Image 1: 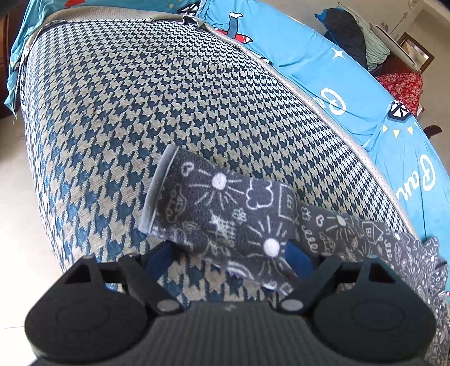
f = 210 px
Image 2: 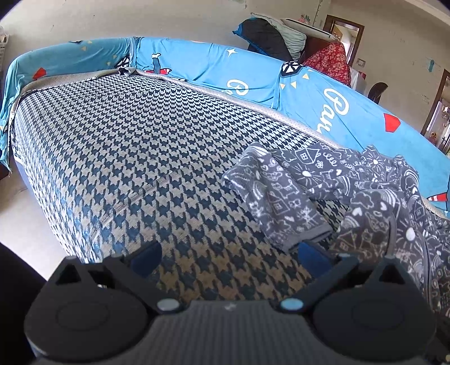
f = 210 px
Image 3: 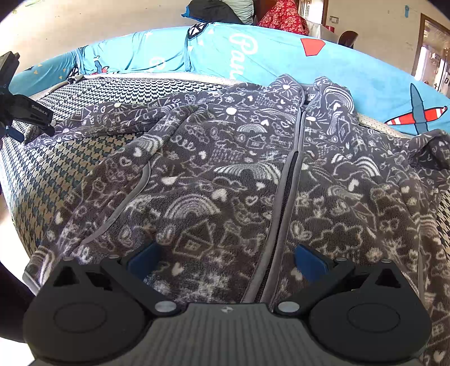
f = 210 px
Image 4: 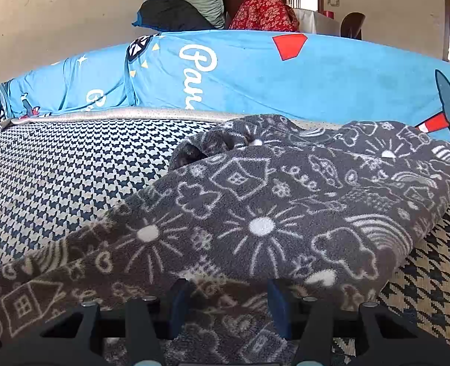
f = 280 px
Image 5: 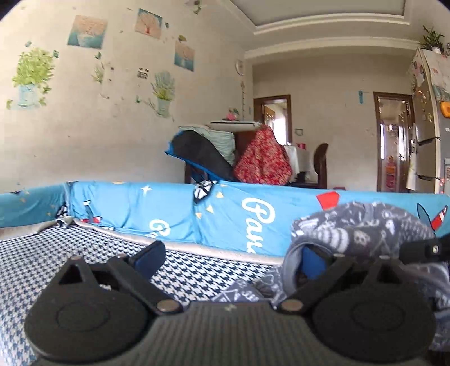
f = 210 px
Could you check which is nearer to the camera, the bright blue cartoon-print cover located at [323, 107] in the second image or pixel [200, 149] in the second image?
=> pixel [200, 149] in the second image
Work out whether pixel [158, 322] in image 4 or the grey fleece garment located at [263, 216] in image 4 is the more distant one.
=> the grey fleece garment located at [263, 216] in image 4
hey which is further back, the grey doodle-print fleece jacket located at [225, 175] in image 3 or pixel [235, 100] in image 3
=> pixel [235, 100] in image 3
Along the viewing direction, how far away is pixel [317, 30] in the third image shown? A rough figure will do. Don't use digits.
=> one thousand one hundred seventy-seven millimetres
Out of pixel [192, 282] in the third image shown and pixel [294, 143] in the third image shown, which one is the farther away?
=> pixel [294, 143] in the third image shown
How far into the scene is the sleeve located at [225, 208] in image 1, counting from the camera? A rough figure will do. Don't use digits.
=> one hundred ninety millimetres
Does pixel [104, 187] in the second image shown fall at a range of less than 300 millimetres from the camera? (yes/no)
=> yes
